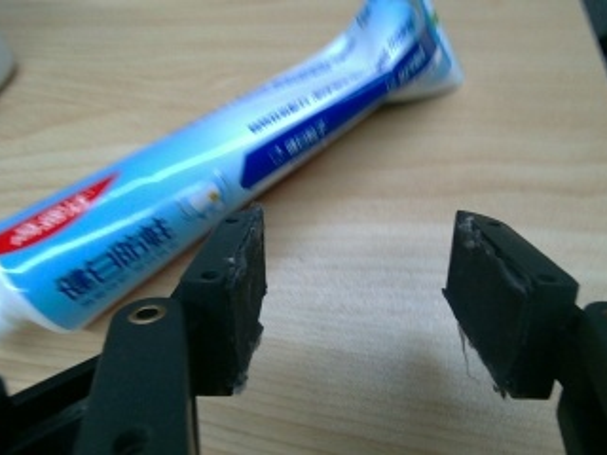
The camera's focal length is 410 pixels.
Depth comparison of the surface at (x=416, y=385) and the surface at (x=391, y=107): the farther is the surface at (x=391, y=107).
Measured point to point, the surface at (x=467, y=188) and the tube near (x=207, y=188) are 9.5cm apart.
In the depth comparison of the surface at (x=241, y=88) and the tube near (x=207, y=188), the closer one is the tube near (x=207, y=188).
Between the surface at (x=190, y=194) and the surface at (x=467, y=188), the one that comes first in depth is the surface at (x=190, y=194).
